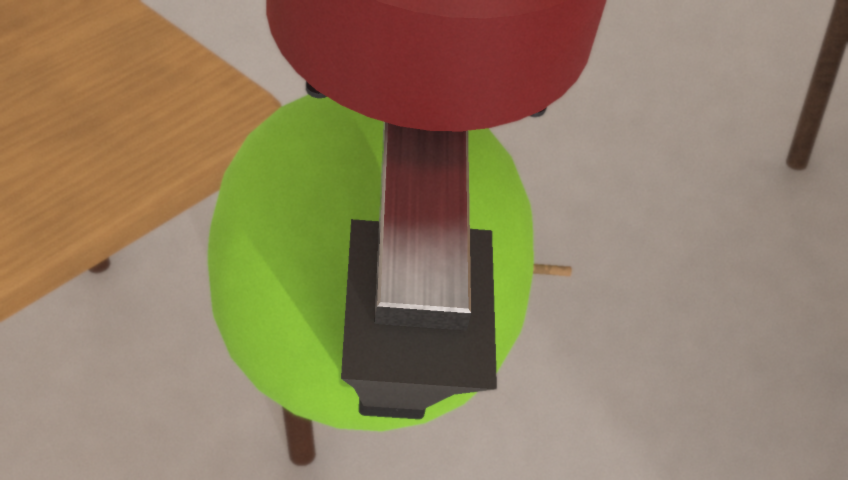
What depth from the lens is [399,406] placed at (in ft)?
0.760

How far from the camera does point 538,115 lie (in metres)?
0.210

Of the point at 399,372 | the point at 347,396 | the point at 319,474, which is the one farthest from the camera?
the point at 319,474

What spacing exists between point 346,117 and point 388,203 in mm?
61

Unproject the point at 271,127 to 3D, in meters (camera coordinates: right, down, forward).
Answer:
(-0.034, -0.025, 0.257)

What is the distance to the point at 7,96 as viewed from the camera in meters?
0.905

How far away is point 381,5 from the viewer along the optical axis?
0.178 meters

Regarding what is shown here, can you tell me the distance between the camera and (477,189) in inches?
9.71

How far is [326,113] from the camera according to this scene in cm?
25.1

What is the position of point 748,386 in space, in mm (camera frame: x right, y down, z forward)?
(359, 162, 1283)

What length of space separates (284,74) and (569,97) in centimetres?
40.8

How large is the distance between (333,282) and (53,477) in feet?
3.465

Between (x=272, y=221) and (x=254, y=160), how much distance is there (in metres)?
0.018

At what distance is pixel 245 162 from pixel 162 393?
1.065 meters

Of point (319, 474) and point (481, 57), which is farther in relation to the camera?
point (319, 474)

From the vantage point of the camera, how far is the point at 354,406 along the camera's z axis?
25.1 cm

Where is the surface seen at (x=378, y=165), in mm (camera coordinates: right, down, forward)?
(-9, -15, 240)

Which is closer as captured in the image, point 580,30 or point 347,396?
point 580,30

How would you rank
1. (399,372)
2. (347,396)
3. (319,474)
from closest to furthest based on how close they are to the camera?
(399,372) < (347,396) < (319,474)

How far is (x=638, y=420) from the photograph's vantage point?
1251 mm

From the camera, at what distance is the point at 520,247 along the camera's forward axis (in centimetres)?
25.4

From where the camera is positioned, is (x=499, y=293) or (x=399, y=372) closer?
(x=399, y=372)

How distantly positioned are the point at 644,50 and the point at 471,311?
157.8cm
